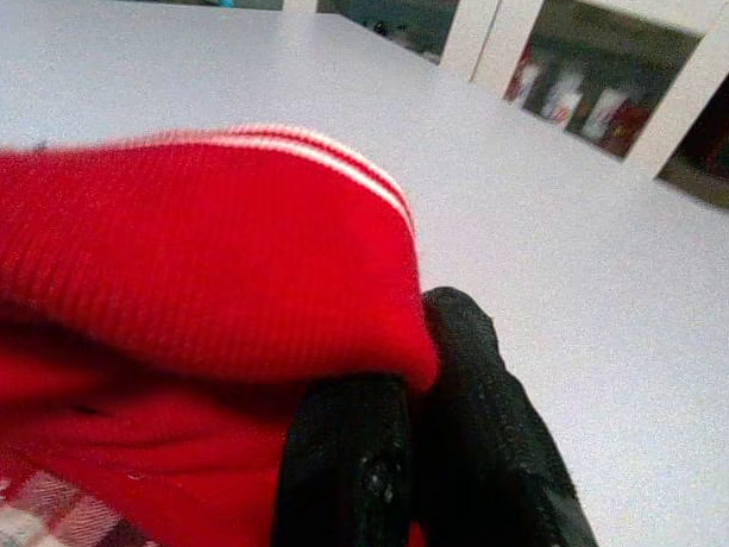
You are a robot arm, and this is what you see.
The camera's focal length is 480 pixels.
[INFO] distance from the spot at pixel column 121, row 492 to the striped red hem at column 280, row 221: 6.7 cm.
[INFO] distance from the spot at pixel column 51, row 528 to the spot at pixel column 326, row 407: 8.7 cm.
[INFO] distance from the spot at pixel column 102, row 429 to the spot at pixel column 13, row 483: 3.6 cm.
